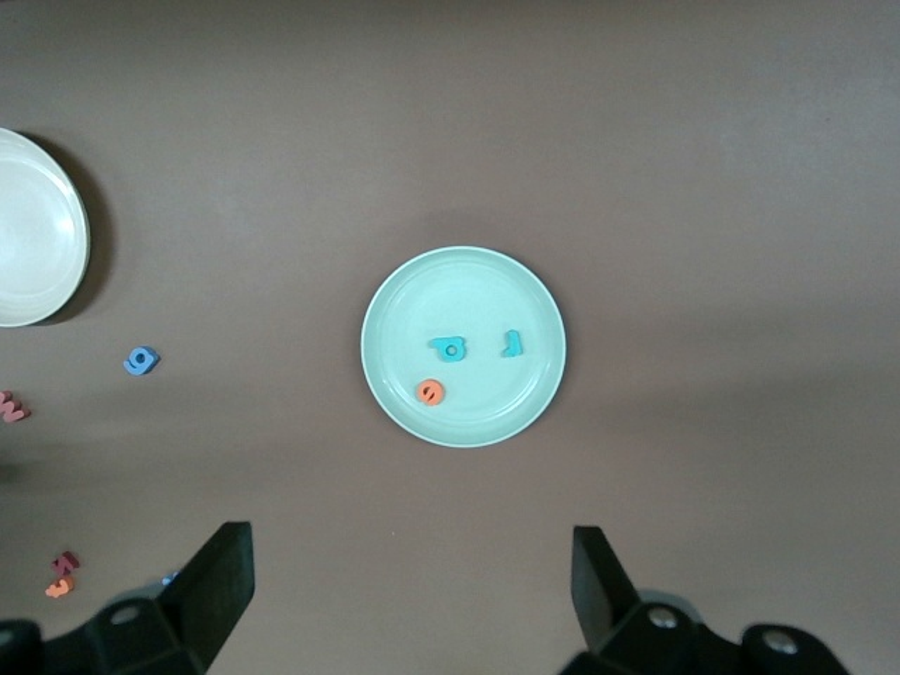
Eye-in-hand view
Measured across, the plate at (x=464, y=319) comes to 198 millimetres.
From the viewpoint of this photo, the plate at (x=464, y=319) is 543 millimetres away.
